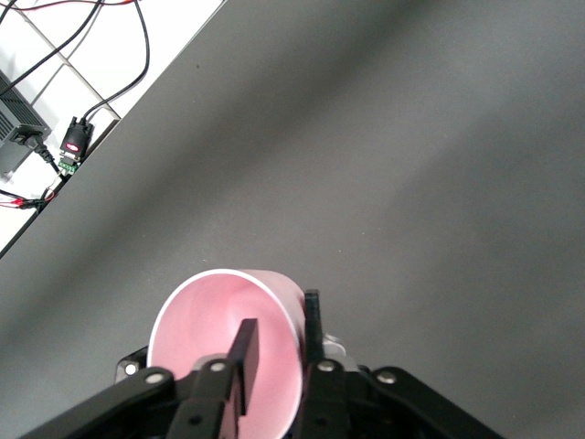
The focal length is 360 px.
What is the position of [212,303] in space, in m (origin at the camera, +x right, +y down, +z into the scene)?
(-0.049, 0.048, 0.208)

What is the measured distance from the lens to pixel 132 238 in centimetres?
56.4

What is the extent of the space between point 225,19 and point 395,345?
0.533 metres

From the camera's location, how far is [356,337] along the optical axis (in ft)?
1.757

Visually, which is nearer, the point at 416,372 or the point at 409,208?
the point at 409,208

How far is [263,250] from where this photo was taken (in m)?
0.536

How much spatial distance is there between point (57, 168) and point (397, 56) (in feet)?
1.785

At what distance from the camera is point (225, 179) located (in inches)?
20.84

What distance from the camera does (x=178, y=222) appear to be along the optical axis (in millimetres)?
550

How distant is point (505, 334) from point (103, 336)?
63.4cm

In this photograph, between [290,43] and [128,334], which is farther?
[128,334]

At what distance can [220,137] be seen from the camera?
0.521 meters

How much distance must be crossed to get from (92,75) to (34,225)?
0.877 ft

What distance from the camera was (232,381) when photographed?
115 mm

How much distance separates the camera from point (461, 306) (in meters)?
0.506

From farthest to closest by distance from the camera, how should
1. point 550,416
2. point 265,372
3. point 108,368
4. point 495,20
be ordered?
1. point 108,368
2. point 550,416
3. point 495,20
4. point 265,372

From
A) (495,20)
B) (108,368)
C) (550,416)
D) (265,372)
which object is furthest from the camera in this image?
(108,368)

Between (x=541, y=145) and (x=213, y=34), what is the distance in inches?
18.59

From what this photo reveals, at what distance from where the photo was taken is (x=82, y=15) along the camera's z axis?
0.527 metres

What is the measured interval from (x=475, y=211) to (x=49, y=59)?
0.675 meters

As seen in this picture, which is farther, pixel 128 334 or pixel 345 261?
pixel 128 334

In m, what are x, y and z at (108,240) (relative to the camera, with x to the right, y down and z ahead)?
(-0.303, 0.033, 0.571)

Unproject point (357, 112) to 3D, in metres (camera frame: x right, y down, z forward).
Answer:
(0.086, -0.150, 0.487)
